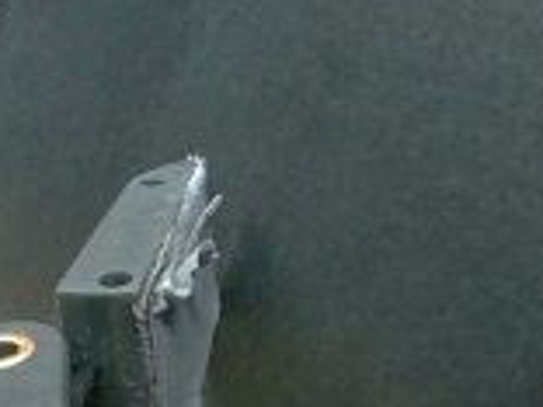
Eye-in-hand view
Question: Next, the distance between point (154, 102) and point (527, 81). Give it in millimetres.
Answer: 67 millimetres

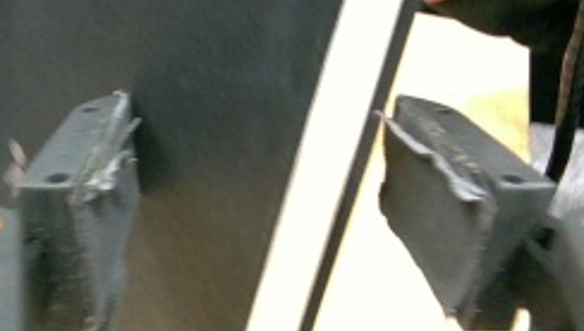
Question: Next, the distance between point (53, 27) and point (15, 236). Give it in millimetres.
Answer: 74 millimetres

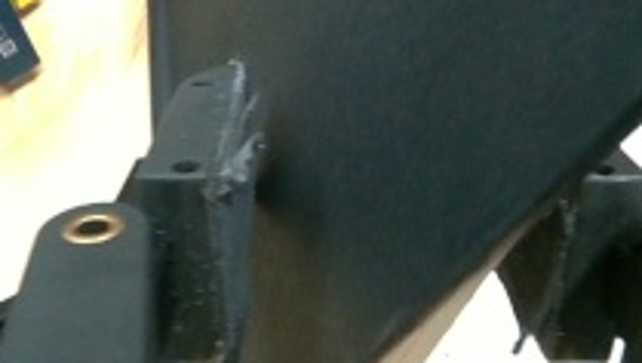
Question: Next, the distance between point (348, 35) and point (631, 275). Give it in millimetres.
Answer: 46 millimetres

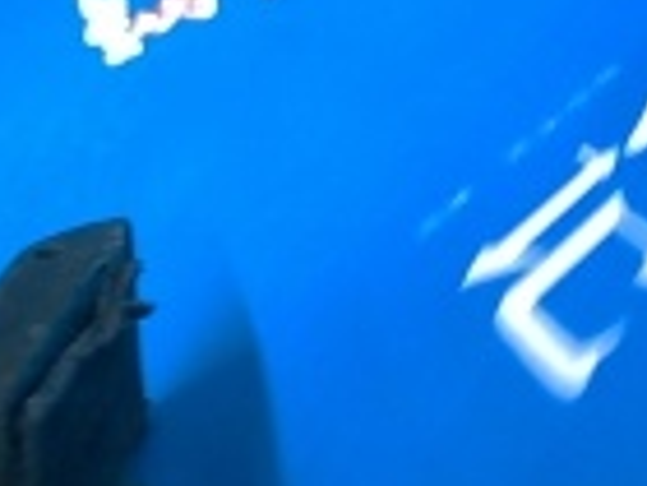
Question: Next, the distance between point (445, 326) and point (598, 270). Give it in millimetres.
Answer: 16 millimetres

